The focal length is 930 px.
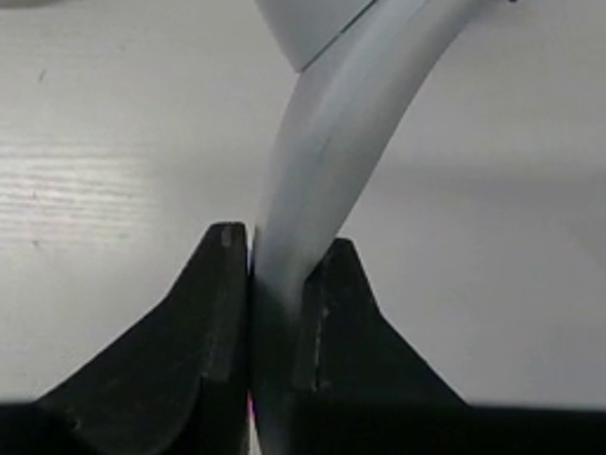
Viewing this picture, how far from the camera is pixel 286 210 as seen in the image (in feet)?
0.405

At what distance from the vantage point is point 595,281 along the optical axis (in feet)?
1.966

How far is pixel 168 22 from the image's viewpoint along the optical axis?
0.553 metres

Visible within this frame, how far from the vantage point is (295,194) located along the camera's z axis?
0.122 m

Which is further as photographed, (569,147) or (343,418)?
(569,147)

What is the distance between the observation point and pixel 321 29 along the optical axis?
0.117 metres

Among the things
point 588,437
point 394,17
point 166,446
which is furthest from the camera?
point 394,17

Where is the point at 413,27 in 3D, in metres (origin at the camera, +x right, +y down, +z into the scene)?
(0.013, -0.024, 0.110)

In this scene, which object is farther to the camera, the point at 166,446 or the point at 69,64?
the point at 69,64

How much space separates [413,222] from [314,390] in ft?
1.637

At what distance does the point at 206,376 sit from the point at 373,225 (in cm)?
48.9

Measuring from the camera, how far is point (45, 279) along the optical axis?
0.538 metres

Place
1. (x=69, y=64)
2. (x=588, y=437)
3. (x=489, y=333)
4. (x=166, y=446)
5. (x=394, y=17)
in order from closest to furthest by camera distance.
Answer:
(x=588, y=437)
(x=166, y=446)
(x=394, y=17)
(x=69, y=64)
(x=489, y=333)

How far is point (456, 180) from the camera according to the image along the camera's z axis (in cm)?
58.4

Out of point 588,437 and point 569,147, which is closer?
point 588,437

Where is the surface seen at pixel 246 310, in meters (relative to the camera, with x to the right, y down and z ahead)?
(-0.007, 0.009, 0.110)

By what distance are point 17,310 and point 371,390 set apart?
0.483 meters

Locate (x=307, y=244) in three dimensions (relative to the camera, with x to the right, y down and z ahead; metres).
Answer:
(0.001, 0.002, 0.124)

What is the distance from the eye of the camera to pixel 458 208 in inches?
22.97

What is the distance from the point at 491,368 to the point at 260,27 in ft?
0.841

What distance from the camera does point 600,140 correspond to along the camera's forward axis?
1.974 ft

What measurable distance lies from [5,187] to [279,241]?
444 mm

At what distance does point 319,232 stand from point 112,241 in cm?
43.6
